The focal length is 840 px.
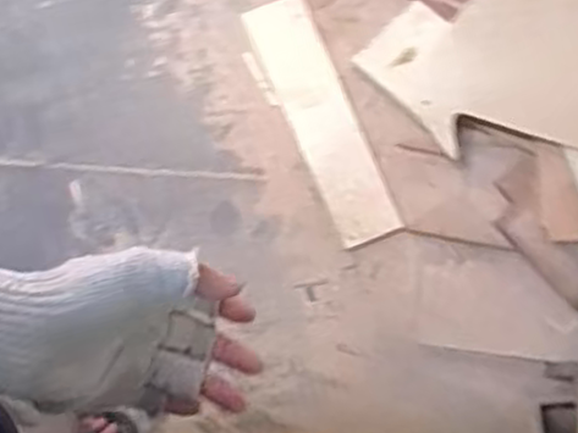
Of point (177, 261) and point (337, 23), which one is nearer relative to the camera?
point (177, 261)

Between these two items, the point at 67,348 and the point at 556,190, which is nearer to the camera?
the point at 67,348

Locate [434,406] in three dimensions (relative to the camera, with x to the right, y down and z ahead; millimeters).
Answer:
(224, 292, 1351)

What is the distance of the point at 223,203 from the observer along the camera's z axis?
1429 millimetres

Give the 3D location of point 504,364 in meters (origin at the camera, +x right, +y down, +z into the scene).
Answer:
(0.334, 0.227, 1.355)

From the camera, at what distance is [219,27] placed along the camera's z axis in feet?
4.861

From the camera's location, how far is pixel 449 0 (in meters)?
1.454

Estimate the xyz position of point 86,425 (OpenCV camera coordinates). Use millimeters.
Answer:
(-311, 316, 1312)

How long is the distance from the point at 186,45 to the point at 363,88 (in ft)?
1.066

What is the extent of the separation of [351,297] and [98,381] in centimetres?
95.7

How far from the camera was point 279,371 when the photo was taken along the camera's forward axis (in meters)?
1.371

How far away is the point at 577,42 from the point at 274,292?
63.5 cm

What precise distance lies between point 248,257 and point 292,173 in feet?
0.530

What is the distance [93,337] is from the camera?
1.458ft

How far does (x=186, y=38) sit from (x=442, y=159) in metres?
0.499

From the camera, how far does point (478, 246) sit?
138.7 centimetres

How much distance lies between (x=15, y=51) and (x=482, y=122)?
818 mm

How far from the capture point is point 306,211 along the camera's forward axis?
142.0 cm

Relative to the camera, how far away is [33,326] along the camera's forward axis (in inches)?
16.75

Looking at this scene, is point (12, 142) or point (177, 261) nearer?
point (177, 261)

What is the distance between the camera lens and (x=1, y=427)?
558mm
